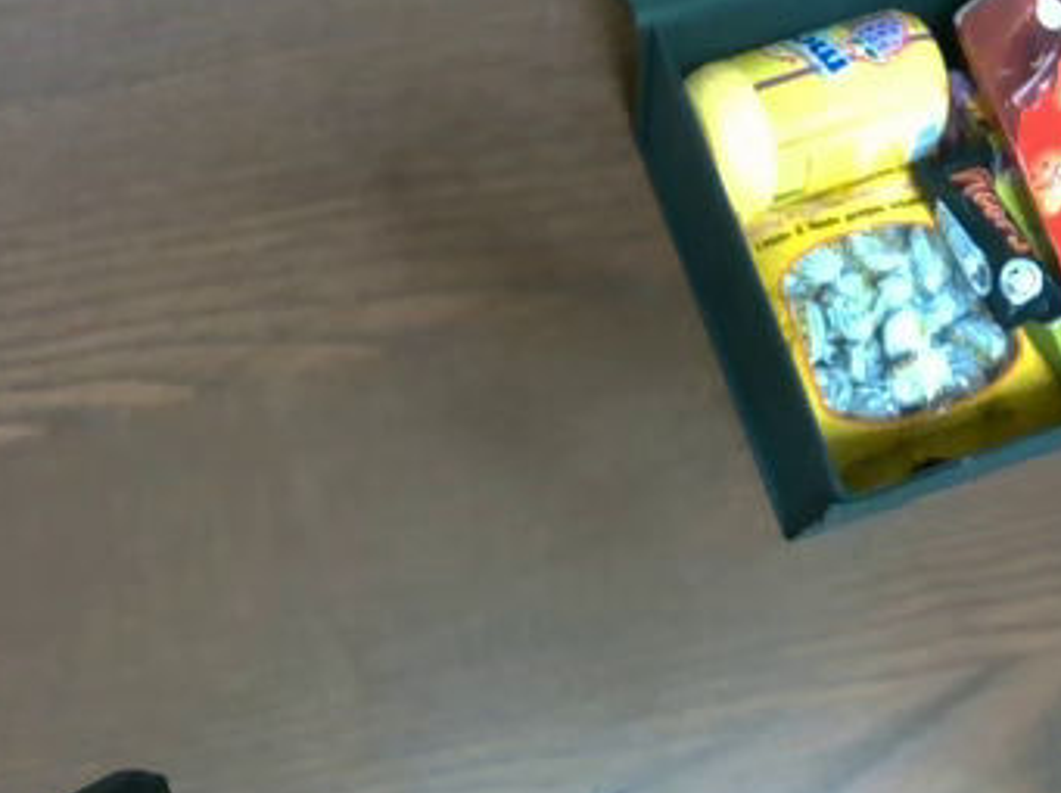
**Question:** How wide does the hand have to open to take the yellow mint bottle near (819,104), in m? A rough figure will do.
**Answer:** 0.05 meters.

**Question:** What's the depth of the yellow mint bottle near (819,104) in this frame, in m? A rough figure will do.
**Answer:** 0.35 meters.

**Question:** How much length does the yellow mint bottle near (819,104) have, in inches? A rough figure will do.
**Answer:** 3 inches.

